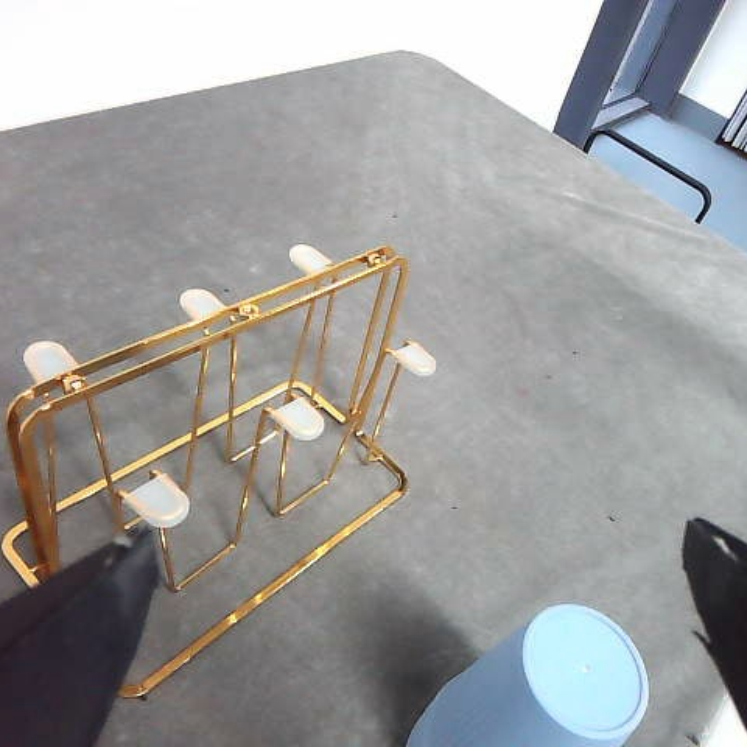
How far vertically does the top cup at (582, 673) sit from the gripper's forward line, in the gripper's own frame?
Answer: down 6.0 in
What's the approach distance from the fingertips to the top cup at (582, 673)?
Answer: around 5.2 in
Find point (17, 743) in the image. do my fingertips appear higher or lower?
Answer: higher
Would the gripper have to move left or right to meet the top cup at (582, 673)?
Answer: right
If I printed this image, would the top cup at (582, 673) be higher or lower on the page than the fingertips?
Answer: lower
